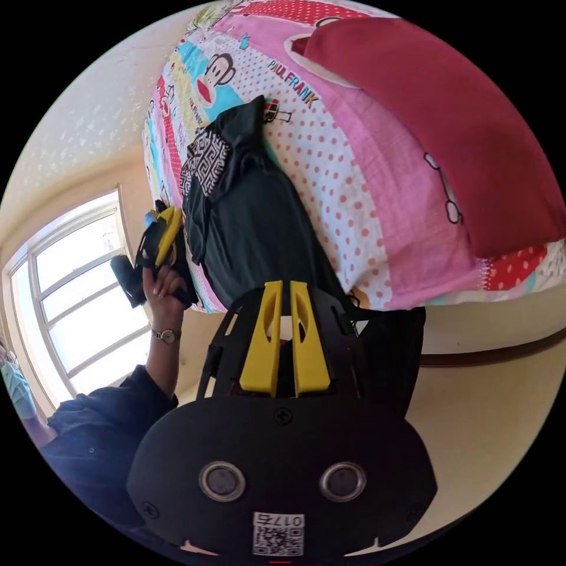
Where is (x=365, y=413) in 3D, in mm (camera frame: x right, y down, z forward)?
(28, 42, 43)

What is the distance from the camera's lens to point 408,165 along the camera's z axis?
0.113 meters

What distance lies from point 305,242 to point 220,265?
292 mm

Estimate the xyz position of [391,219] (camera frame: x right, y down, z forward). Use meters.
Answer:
(0.119, -0.077, 0.151)

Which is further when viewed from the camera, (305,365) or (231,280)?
(231,280)

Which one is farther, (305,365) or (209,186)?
(209,186)

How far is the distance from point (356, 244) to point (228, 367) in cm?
19.6

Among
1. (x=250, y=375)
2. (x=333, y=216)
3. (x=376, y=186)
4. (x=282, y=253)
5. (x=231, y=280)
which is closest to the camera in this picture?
(x=250, y=375)

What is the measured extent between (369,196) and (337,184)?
4.6 cm

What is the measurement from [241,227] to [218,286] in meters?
0.276

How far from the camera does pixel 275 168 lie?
9.02 inches

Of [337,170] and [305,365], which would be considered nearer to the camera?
[305,365]

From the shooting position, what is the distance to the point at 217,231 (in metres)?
0.393

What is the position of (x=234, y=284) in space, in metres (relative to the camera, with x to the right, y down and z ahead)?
(-0.132, -0.014, 0.436)

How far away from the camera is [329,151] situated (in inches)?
6.59

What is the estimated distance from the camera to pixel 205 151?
29.9 centimetres

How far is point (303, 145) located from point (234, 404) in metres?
0.291

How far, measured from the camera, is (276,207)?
256mm

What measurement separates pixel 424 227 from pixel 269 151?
26.4 centimetres

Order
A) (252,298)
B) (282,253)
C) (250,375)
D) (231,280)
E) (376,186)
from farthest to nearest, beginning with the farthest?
(231,280) > (282,253) > (376,186) > (252,298) > (250,375)

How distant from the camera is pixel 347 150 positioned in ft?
0.492

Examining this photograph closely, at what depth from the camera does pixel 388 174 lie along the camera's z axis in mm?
132

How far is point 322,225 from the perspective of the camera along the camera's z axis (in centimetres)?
22.5
